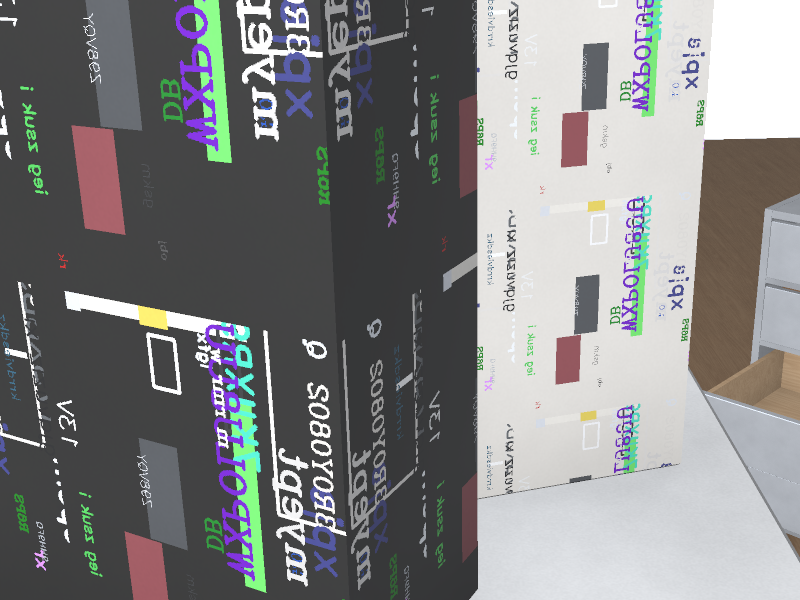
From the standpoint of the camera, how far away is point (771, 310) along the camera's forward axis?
1.818 m

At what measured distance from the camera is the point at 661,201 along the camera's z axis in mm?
288

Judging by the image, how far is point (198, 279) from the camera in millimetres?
199

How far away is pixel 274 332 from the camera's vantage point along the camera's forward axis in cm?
19.5

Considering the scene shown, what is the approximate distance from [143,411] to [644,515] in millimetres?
143

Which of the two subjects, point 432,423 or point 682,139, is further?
point 682,139

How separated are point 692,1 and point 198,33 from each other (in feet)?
0.465

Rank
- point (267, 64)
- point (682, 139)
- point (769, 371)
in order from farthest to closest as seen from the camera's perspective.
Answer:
point (769, 371)
point (682, 139)
point (267, 64)

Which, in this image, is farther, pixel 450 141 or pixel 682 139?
pixel 682 139

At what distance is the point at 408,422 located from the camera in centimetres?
21.7

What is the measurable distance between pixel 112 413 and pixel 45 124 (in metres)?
0.059

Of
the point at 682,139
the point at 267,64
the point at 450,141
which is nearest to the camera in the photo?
the point at 267,64

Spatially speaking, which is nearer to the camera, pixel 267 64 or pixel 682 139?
pixel 267 64

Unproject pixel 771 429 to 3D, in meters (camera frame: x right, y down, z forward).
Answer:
(0.549, 0.191, 1.628)

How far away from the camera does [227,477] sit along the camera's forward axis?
21.2 cm

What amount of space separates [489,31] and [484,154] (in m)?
0.029

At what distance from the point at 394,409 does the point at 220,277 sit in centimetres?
4.2

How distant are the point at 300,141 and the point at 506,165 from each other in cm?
10.3

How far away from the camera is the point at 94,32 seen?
0.193 metres

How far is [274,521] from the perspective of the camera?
0.210m

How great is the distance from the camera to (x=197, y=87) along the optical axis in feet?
0.609

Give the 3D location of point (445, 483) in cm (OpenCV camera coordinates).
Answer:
(1.0, 4.0, 23.8)

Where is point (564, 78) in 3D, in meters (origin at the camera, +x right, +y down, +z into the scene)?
(0.040, -0.054, 0.269)
